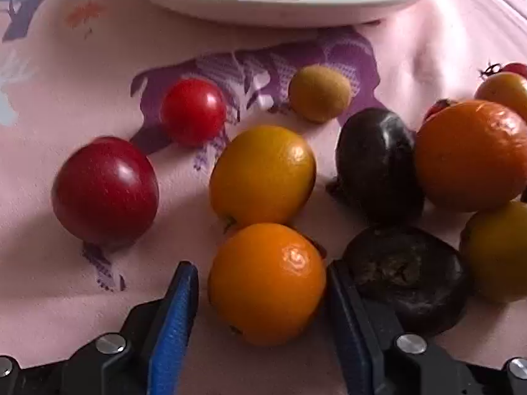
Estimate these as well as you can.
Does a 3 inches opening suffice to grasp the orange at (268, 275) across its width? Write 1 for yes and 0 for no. 1
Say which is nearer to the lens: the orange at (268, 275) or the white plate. The orange is in front.
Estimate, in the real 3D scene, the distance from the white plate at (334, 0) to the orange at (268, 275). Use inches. Around 5.6 inches.
